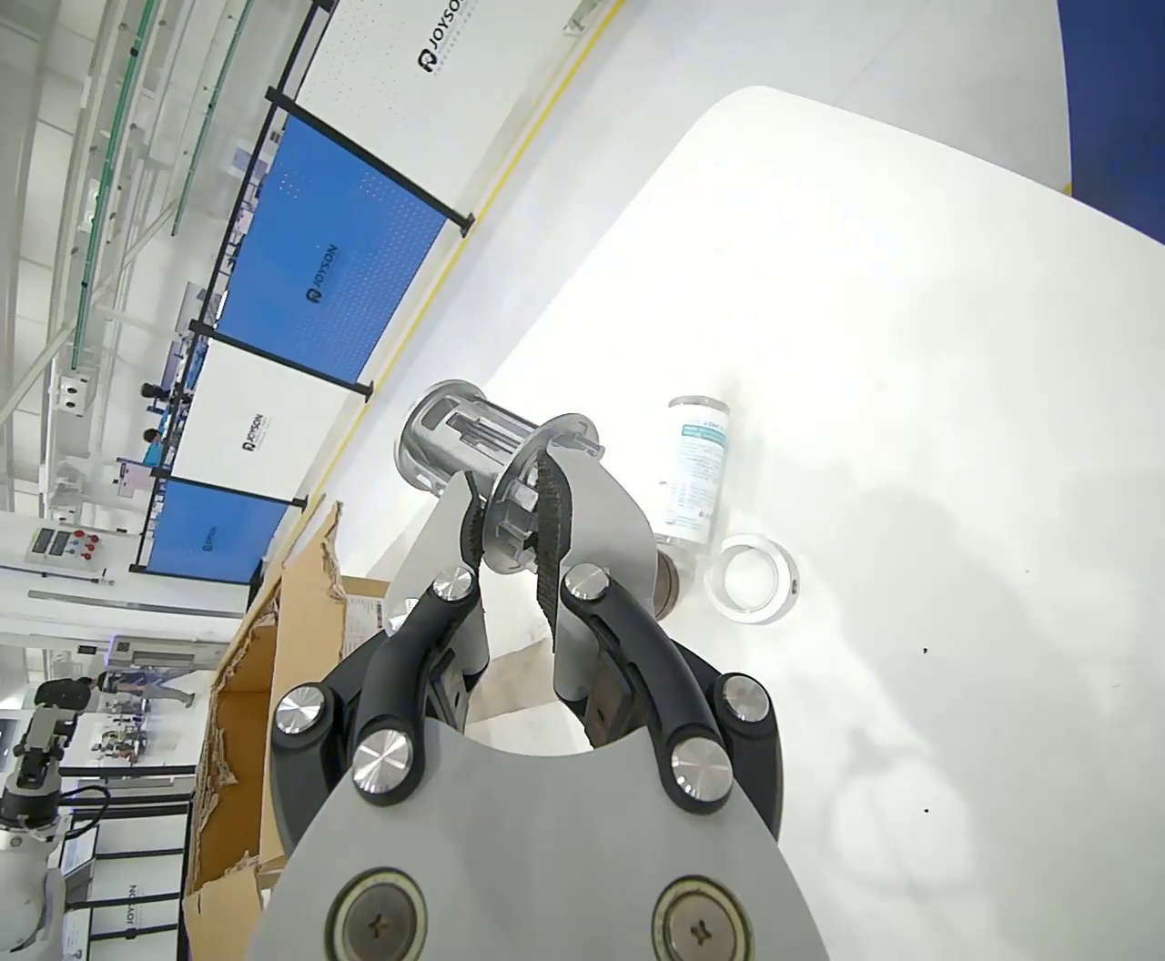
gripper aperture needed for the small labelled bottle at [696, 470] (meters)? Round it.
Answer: roughly 0.03 m
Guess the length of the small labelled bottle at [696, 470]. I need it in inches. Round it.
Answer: roughly 4 in
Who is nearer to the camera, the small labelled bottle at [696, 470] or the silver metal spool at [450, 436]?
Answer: the silver metal spool
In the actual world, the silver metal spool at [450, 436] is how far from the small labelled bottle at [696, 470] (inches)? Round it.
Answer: roughly 6 in
